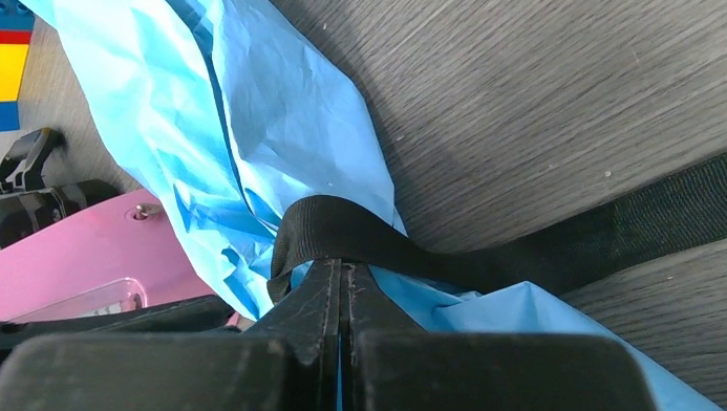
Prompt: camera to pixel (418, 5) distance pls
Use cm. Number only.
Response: 18.3

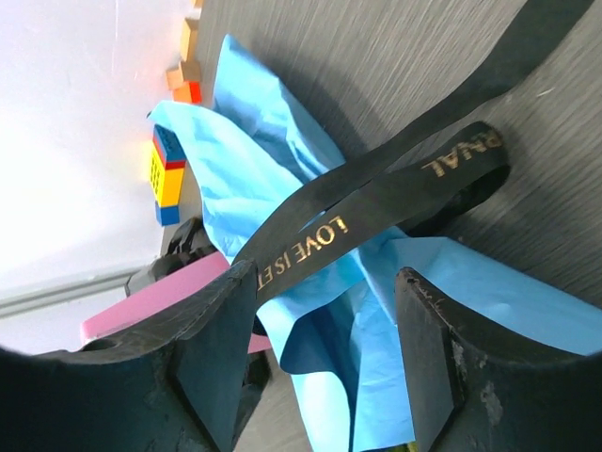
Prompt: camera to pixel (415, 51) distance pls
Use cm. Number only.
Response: 24.8

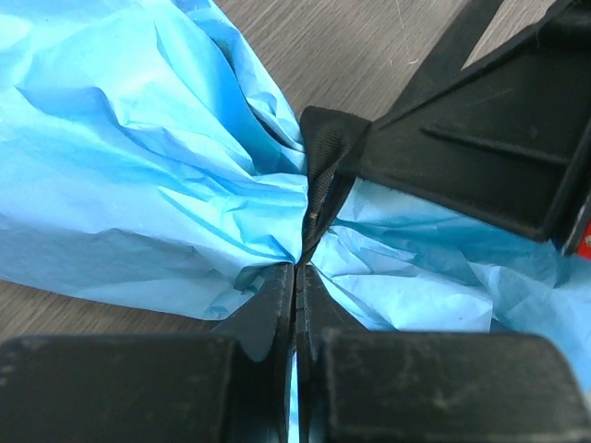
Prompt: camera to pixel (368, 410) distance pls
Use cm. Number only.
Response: 3.0

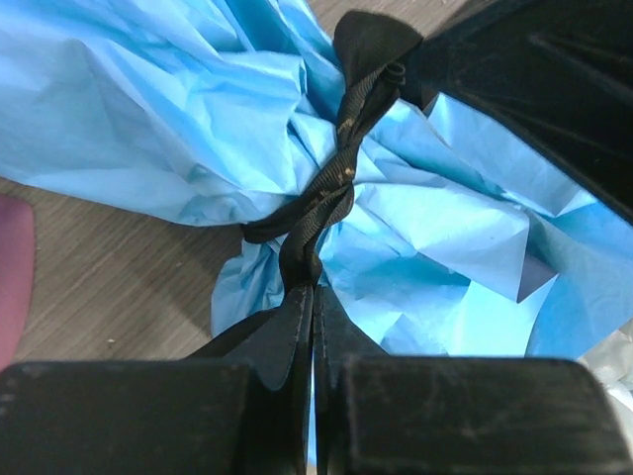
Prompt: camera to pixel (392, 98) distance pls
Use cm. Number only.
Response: 12.5

